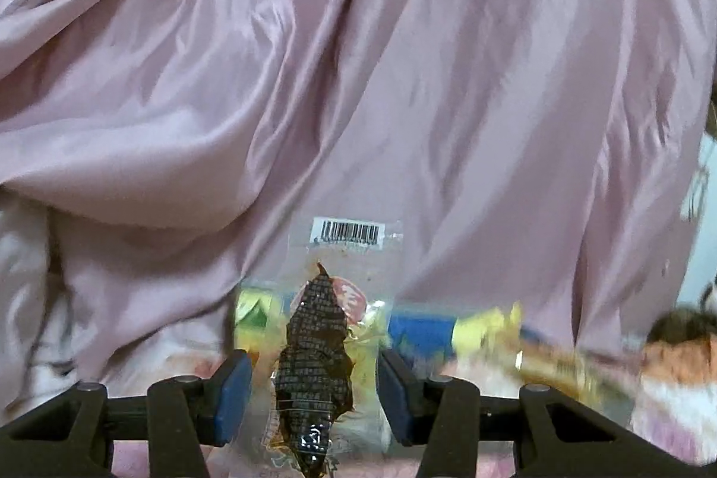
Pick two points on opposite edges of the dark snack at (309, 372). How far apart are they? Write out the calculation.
True size: about 2.5 cm
Edges: (276, 373), (351, 372)
Apparent size = sqrt((351 - 276)^2 + (373 - 372)^2) = 75 px
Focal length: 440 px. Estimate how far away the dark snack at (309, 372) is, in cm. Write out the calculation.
Depth = focal length * true size / apparent size = 440 * 2.5 / 75 = 14.7 cm
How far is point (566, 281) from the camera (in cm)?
70.4
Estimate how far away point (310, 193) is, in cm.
54.7
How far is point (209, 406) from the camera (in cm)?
10.3
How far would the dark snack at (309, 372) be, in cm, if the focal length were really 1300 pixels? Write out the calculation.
Depth = focal length * true size / apparent size = 1300 * 2.5 / 75 = 43.3 cm
